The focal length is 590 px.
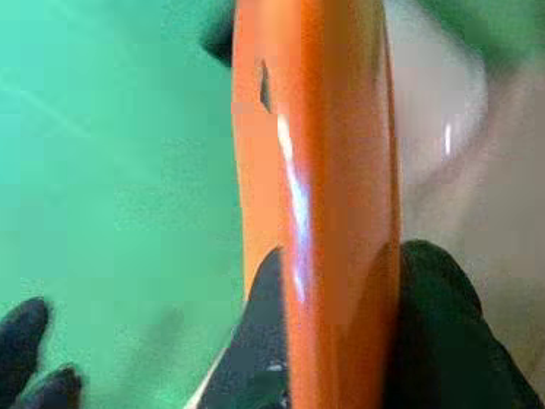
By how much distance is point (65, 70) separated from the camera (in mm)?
412

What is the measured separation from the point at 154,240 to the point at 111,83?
0.12 m

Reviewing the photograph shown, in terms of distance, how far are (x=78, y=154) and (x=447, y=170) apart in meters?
0.26

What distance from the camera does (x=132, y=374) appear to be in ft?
1.52

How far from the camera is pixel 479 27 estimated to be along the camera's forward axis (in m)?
0.35

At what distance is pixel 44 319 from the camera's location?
1.010ft

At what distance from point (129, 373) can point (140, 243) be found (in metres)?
0.10

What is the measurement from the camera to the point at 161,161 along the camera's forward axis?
0.44 metres

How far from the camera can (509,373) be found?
0.212 ft

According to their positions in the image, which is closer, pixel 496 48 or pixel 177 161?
pixel 496 48

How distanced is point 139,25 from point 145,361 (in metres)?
0.25

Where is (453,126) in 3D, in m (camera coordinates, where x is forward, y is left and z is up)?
(0.355, -0.111, 0.048)

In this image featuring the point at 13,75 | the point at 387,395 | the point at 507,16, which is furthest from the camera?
the point at 13,75

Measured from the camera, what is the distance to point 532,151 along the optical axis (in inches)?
12.63

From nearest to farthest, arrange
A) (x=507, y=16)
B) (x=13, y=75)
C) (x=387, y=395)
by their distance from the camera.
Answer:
(x=387, y=395) → (x=507, y=16) → (x=13, y=75)

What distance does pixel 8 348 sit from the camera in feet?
0.97

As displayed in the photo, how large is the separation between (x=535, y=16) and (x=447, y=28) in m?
0.06

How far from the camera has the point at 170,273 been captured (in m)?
0.45

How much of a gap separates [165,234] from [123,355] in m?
0.10

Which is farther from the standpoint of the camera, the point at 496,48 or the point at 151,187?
the point at 151,187

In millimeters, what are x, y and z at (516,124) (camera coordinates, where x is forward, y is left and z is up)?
(344, -145, 47)

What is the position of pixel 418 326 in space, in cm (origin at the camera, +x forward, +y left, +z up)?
(6.8, -1.7, -1.4)

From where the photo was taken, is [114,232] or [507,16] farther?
[114,232]
